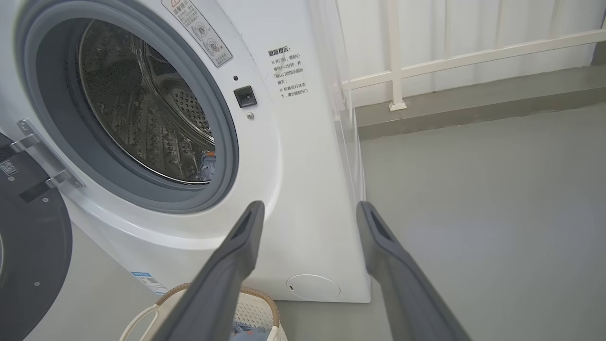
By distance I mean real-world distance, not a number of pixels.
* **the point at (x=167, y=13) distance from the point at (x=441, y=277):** 0.613 meters
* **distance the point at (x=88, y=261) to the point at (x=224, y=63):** 0.980 meters
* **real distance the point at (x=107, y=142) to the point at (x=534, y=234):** 0.897 meters
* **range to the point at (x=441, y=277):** 0.467 meters
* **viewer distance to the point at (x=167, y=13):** 0.228 meters
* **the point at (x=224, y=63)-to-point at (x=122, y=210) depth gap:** 0.193 meters
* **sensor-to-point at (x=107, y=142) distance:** 0.433 meters
